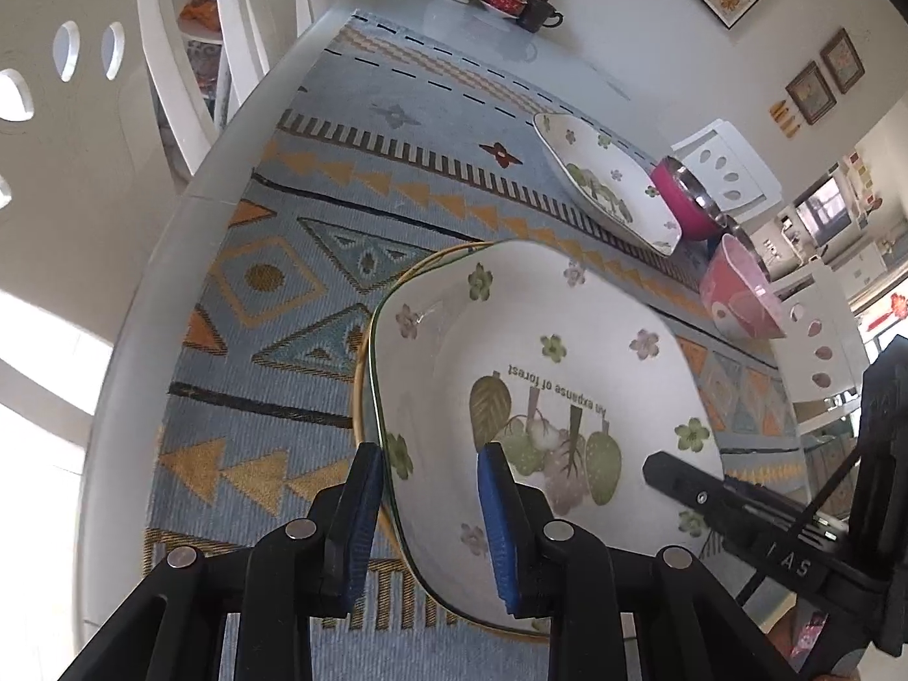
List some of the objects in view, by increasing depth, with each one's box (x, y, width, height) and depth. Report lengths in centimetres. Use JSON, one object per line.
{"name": "pink bowl", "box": [700, 234, 85, 105], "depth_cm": 31.7}
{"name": "pink bowl", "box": [650, 157, 72, 83], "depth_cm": 37.9}
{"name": "white chair", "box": [672, 120, 111, 103], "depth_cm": 74.5}

